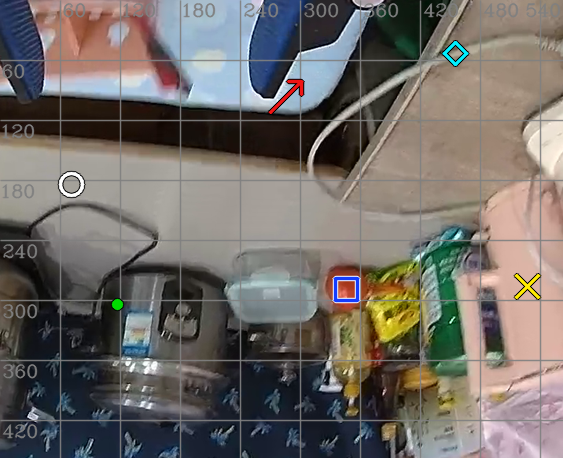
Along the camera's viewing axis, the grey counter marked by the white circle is 23.9 in out.
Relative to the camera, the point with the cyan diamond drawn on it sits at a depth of 15.4 in.
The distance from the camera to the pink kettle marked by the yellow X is 21.1 in.
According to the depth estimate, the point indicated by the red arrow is 20.6 in from the camera.
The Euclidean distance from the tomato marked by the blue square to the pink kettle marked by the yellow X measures 14.0 in.
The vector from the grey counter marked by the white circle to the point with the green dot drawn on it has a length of 11.0 in.
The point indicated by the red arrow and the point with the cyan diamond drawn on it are 7.4 in apart.
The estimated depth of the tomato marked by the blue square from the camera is 32.8 in.
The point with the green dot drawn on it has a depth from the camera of 31.8 in.
